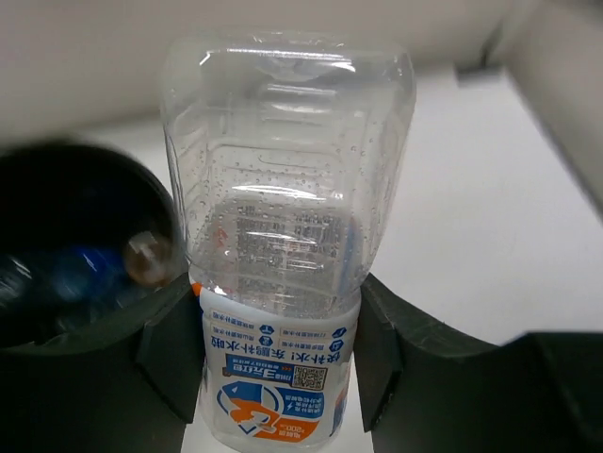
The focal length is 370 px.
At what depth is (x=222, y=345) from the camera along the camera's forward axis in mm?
118

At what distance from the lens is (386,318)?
0.090 metres

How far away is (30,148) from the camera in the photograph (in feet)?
1.137

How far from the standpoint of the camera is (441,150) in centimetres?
71.7

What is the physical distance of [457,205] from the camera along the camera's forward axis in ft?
2.199

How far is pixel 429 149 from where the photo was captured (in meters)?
0.716

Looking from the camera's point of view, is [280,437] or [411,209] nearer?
[280,437]

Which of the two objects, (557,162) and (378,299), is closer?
(378,299)

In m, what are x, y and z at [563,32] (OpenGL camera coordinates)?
(0.515, 0.377, -0.699)

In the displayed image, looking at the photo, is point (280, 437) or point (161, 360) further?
point (280, 437)

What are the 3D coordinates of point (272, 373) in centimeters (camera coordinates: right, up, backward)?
(-0.7, -4.6, -11.9)

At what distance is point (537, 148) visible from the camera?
737 millimetres

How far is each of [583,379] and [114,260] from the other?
516 mm

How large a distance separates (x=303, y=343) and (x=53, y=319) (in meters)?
0.417

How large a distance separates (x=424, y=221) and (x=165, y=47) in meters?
0.508

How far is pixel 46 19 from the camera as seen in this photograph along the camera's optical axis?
0.465 meters

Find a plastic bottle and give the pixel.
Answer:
(284, 189)

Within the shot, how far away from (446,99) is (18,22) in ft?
2.406
